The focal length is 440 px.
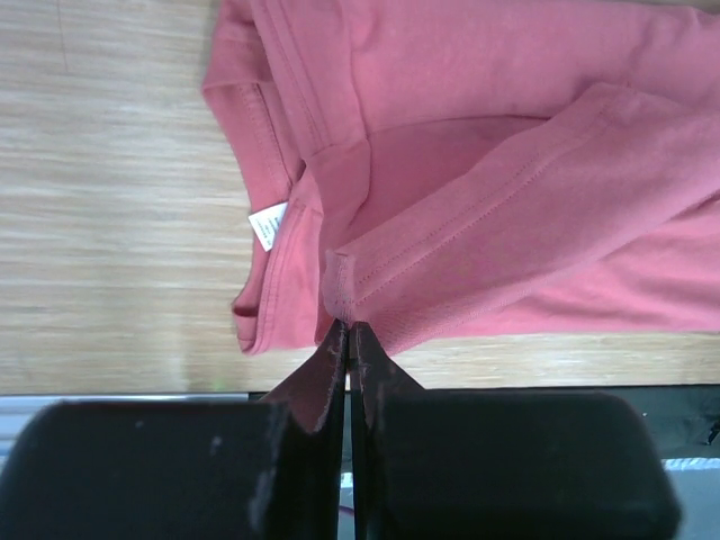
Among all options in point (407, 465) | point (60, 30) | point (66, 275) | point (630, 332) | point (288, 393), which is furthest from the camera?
point (630, 332)

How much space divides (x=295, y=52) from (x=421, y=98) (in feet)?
0.25

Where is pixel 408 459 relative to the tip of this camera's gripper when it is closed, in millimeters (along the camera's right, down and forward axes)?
(7, -4, -117)

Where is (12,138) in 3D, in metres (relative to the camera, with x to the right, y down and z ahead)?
(-0.192, -0.074, 0.241)

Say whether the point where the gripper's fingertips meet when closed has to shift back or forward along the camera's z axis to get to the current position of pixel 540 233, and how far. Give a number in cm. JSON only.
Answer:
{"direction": "forward", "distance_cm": 9.0}

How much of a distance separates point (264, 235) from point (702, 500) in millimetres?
626

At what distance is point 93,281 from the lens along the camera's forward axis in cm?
29.1

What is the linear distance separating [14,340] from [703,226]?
0.51 metres

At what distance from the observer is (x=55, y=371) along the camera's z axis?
1.064 feet

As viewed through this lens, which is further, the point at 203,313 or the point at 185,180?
the point at 203,313

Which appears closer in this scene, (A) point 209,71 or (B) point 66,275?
(A) point 209,71

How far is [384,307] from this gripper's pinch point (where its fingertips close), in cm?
3.5

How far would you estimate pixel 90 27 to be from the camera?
22.0 cm

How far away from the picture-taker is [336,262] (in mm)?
166

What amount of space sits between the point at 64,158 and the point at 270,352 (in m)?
0.19

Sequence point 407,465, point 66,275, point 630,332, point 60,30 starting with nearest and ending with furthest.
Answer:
1. point 407,465
2. point 60,30
3. point 66,275
4. point 630,332

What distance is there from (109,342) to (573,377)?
387 mm

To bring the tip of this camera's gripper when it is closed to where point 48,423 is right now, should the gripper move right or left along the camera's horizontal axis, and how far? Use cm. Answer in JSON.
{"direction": "left", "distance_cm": 2.0}

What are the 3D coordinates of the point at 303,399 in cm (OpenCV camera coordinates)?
(-1.1, 2.3, 8.0)

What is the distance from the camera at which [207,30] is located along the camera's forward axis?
227mm

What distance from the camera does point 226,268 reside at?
0.30 meters

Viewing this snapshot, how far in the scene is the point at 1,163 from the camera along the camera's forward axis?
247 millimetres

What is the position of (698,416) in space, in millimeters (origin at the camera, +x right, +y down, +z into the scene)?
(349, 149, 452)

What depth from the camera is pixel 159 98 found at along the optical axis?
0.24 metres

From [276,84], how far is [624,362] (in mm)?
377

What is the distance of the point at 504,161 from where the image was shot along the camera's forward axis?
25.0 cm

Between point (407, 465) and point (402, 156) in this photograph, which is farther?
point (402, 156)
